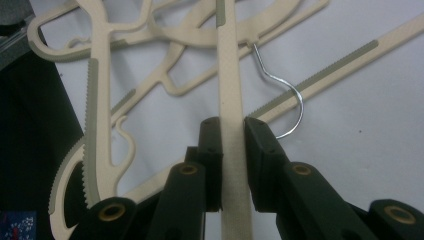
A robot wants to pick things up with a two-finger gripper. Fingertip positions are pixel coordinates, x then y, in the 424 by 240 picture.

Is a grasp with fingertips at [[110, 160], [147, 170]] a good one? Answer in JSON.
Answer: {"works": true}

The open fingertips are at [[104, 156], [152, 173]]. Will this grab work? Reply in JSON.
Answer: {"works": true}

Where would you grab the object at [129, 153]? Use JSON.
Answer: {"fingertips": [[114, 157], [143, 168]]}

